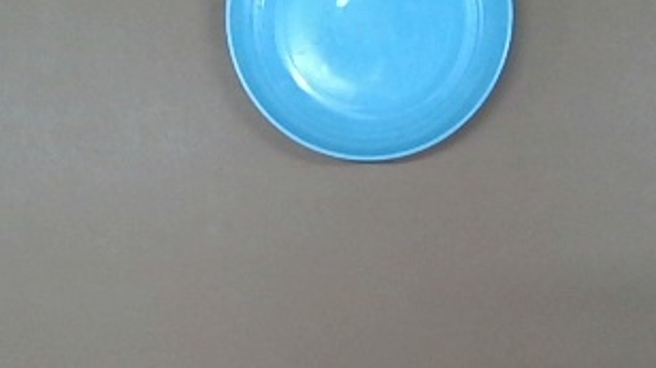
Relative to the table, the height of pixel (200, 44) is 0.0 inches.
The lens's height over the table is 24.2 inches.
